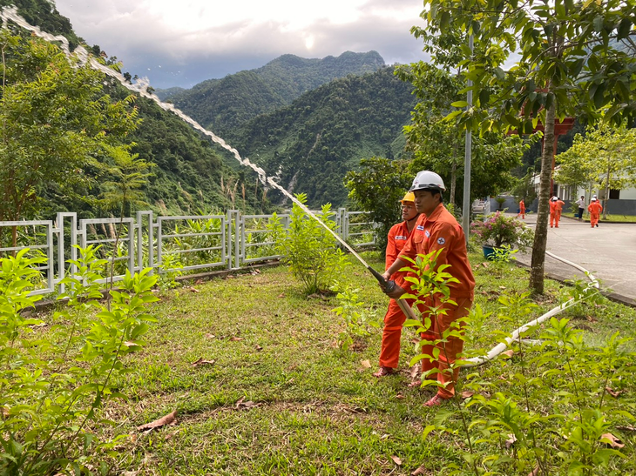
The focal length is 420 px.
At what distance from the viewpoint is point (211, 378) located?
3.82 metres

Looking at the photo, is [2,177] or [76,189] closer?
[2,177]

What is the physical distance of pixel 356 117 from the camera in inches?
1854

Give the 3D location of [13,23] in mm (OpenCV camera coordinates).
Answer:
(-15302, -10815, 20938)

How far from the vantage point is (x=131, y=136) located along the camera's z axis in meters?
22.1

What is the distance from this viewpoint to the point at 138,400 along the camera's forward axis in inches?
133

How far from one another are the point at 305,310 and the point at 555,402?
12.5 ft

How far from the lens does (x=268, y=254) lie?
11.2m

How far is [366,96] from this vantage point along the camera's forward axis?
165ft

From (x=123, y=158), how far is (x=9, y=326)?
3058mm

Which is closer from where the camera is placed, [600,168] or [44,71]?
[44,71]

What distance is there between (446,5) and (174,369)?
382cm

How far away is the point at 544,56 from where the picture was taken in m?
2.49

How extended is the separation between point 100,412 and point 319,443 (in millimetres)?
1665

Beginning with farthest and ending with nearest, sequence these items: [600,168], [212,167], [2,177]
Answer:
[600,168] → [212,167] → [2,177]

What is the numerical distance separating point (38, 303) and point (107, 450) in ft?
13.8

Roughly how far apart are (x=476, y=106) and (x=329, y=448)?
246 centimetres

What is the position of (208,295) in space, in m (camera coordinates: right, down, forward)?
(-1.90, 1.00, 7.25)

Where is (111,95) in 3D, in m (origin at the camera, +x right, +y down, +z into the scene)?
(-10.18, -7.06, 20.59)

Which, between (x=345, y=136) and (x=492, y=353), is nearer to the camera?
(x=492, y=353)

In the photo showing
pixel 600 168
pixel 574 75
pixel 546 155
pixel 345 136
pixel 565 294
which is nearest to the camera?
pixel 574 75

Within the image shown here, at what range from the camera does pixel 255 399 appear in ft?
11.3

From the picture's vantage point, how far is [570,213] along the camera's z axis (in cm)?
3981
